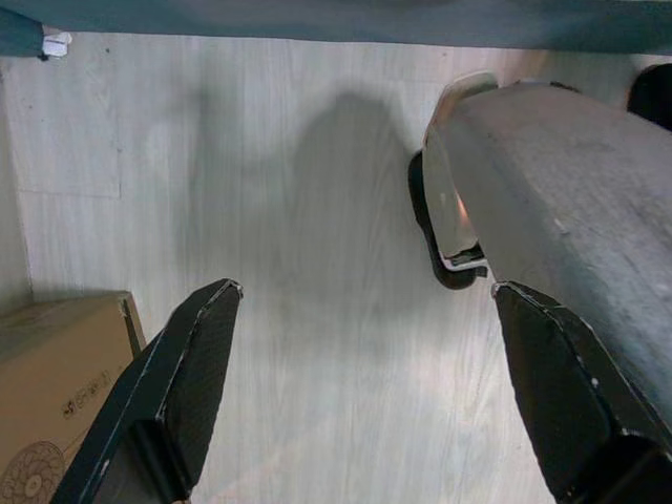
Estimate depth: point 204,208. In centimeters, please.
Somewhere near 60.7 cm.

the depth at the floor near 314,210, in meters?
About 0.598 m.

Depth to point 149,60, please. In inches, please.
22.1 in, roughly.

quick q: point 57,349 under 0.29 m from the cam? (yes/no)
no

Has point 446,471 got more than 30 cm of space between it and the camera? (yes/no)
yes

